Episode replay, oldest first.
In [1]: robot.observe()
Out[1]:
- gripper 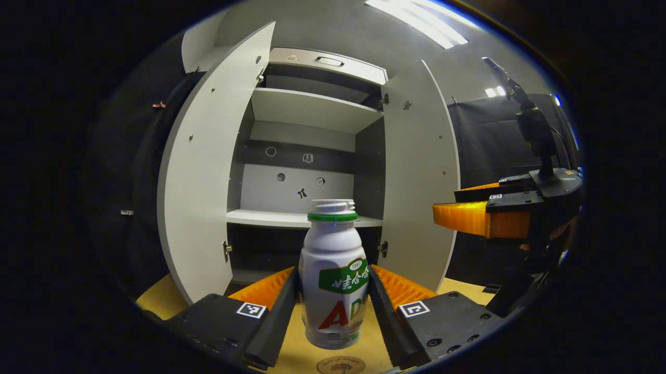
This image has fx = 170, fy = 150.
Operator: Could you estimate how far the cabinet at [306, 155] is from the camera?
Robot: 0.736 m
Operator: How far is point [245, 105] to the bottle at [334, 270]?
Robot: 0.498 m
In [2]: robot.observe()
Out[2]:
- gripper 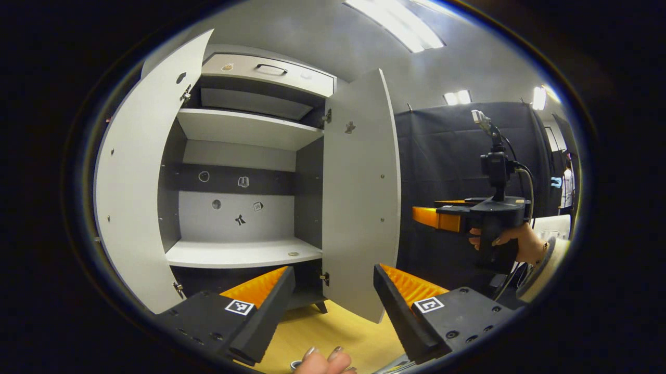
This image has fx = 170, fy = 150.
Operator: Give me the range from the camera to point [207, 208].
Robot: 0.525 m
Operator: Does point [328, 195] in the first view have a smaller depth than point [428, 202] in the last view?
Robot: Yes
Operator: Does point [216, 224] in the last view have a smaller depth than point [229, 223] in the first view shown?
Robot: No
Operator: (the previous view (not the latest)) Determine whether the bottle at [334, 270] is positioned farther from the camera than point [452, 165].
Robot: No
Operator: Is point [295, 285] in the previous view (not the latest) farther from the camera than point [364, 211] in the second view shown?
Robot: No
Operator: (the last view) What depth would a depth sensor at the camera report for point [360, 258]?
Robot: 0.372 m
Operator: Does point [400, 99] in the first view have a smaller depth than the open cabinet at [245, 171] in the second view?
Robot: Yes
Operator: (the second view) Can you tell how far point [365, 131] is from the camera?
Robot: 0.372 m
